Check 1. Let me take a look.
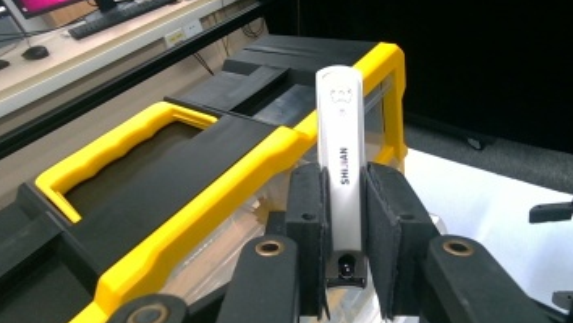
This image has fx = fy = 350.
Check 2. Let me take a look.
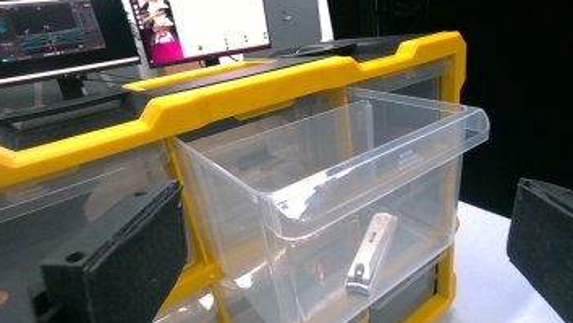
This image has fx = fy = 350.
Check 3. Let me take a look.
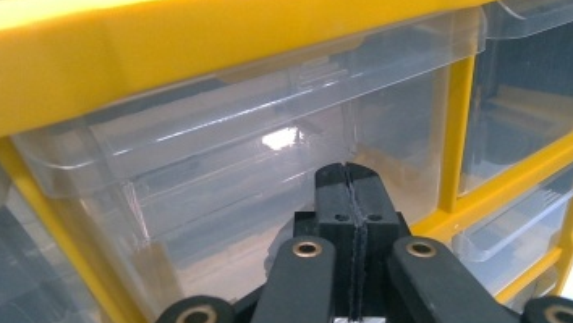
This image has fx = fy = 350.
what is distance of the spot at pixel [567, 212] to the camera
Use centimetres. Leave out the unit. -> 21.7
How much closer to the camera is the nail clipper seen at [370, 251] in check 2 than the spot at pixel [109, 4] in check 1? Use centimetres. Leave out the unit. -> 139.9
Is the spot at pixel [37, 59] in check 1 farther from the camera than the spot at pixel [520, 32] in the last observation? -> yes
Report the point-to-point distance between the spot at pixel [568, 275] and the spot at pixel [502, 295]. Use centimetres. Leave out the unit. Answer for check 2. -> 42.0
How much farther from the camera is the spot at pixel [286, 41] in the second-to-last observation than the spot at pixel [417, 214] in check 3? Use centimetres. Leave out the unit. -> 352.9
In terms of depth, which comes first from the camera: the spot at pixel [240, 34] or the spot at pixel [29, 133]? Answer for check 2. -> spot at pixel [29, 133]
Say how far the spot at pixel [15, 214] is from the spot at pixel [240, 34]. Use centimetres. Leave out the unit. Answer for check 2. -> 172.5
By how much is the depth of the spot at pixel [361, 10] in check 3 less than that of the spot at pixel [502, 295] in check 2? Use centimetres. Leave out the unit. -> 33.1
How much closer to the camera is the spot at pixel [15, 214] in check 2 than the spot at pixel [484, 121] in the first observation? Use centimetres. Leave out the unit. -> 115.3
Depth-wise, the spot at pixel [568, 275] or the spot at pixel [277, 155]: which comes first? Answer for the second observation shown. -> spot at pixel [568, 275]
